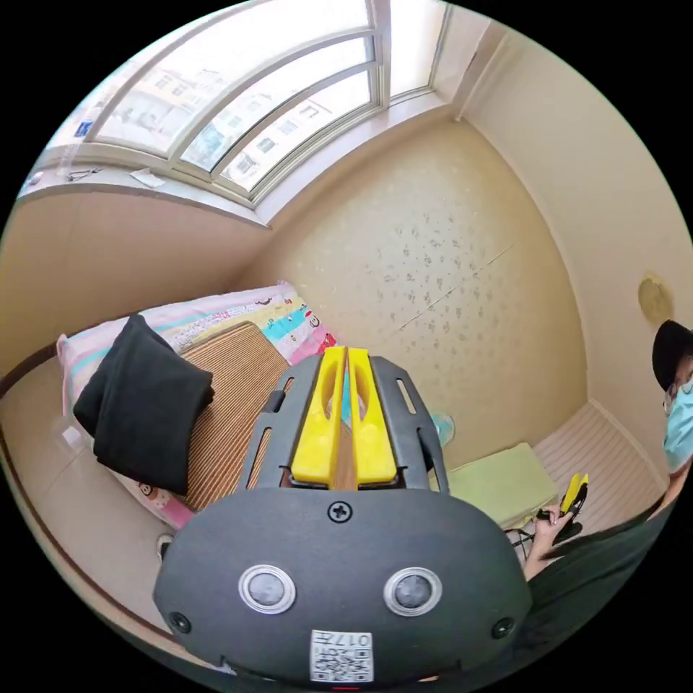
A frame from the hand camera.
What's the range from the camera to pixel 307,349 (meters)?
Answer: Maybe 1.289 meters.
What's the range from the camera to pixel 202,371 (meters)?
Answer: Maybe 0.455 meters.
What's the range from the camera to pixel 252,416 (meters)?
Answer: Maybe 0.659 meters.
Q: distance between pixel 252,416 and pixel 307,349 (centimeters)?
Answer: I get 68.2 centimeters.
